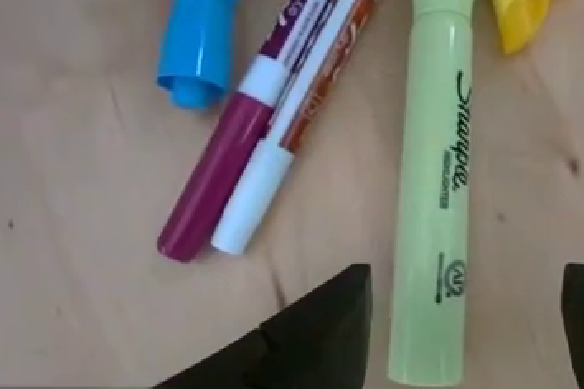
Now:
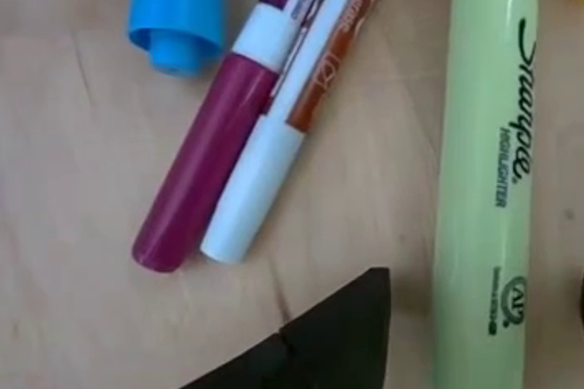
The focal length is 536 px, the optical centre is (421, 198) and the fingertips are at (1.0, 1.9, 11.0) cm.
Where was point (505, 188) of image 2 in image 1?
[447, 195]
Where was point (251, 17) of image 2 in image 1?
[252, 65]
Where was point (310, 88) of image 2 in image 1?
[299, 119]
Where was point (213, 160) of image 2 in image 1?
[222, 174]
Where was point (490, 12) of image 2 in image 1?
[436, 65]
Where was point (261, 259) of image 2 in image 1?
[260, 251]
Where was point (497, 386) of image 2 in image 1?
[443, 341]
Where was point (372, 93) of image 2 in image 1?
[347, 124]
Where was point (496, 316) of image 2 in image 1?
[441, 289]
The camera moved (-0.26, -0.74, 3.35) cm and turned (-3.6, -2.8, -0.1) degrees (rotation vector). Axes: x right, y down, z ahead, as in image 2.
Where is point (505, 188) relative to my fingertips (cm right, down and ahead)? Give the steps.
Match in image 1: (447, 195)
Lens distortion: small
Without the rotation = (447, 195) rotated by (3.6, 2.8, 0.1) degrees = (473, 161)
Parallax in x = 473 - 505 = -32 px
Pixels from centre = 473 - 421 = 52 px
Depth = (focal length * move right - pixels from centre * move ahead) / parallax = (536 * (-0.26) - 52 * 3.35) / (-32) = (-139.36 - 174.2) / (-32) = -313.56 / (-32) = 9.8 cm
Right of the camera = (x - centre x) * depth / focal length = (505 - 421) * 9.8 / 536 = 1.5 cm
Down from the camera = (y - centre y) * depth / focal length = (188 - 198) * 9.8 / 536 = -0.2 cm
Offset = (right, down, depth) - fingertips = (1.5, -0.2, 9.8) - (1.0, 1.9, 11.0) = (0.5, -2.1, -1.2) cm
Between the fingers? no
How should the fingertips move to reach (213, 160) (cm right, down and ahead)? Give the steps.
Match in image 1: (222, 174)
Lens distortion: small
Without the rotation = (222, 174) rotated by (3.6, 2.8, 0.1) degrees = (251, 140)
Parallax in x = 251 - 213 = 38 px
Pixels from centre = 251 - 421 = -170 px
Depth = (focal length * move right - pixels from centre * move ahead) / parallax = (536 * (-0.26) - (-170) * 3.35) / 38 = (-139.36 - (-569.5)) / 38 = 430.14 / 38 = 11.3 cm
Right of the camera = (x - centre x) * depth / focal length = (213 - 421) * 11.3 / 536 = -4.4 cm
Down from the camera = (y - centre y) * depth / focal length = (160 - 198) * 11.3 / 536 = -0.8 cm
Offset = (right, down, depth) - fingertips = (-4.4, -0.8, 11.3) - (1.0, 1.9, 11.0) = (-5.4, -2.7, 0.3) cm
Between the fingers? no
